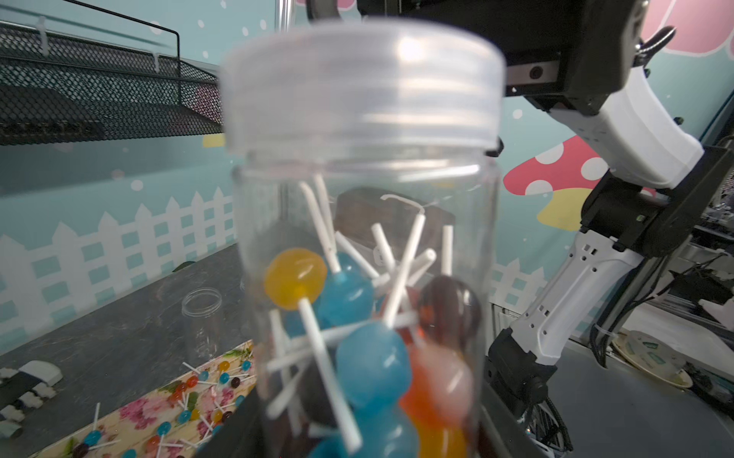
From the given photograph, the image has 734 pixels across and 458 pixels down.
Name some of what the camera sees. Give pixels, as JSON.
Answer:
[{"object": "candies", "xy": [369, 356]}, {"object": "lid", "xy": [359, 85]}]

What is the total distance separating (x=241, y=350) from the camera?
465mm

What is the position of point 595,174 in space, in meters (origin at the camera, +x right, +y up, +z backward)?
(0.519, 0.103, -0.591)

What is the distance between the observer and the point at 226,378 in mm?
416

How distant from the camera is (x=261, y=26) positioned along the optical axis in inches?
27.49

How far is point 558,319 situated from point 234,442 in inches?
16.96

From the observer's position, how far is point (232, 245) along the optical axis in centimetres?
75.6

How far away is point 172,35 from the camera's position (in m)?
0.492

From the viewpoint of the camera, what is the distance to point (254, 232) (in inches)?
2.41

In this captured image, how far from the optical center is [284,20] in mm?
735

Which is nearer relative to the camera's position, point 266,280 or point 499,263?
point 266,280

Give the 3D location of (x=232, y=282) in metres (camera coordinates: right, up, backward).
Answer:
(-0.337, -0.137, -0.624)

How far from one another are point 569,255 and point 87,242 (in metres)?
0.836

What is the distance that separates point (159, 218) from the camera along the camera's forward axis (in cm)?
59.5

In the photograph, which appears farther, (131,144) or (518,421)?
(131,144)

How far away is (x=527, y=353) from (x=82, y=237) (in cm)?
79.0

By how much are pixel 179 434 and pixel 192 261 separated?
0.455 m

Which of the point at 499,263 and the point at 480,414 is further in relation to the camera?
the point at 499,263
